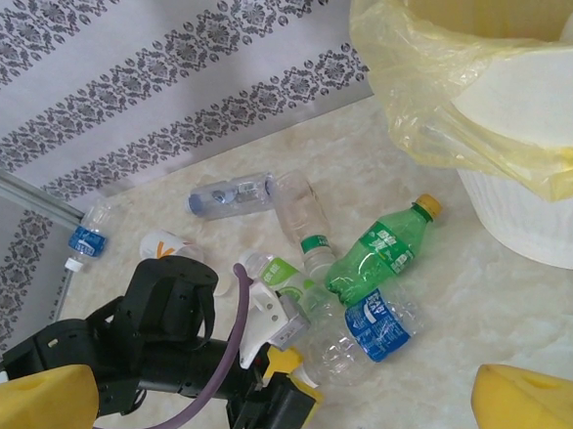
(1) Would the centre of the photo get closer to the green bottle near (390, 244) if the green bottle near (390, 244) were nudged slightly leftward?
Solution: Yes
(2) In the camera's view, shifting the gripper which way, right or left, would narrow the sideways gap to the tan cap near (424, 200)?
Solution: Right
(3) Taking leftward in the camera view as positive, is the sideways position of the green bottle near (390, 244) minus that of the gripper negative or positive?
Solution: Negative
